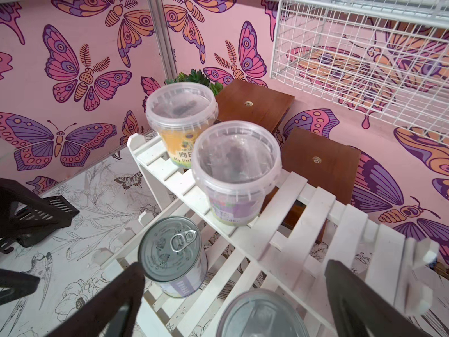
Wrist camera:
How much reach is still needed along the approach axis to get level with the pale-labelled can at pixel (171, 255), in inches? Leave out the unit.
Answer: 3.6
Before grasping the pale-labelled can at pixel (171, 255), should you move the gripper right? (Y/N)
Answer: N
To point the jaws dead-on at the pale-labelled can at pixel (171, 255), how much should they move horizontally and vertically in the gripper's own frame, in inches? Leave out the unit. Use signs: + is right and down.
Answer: [-3.0, 3.9]
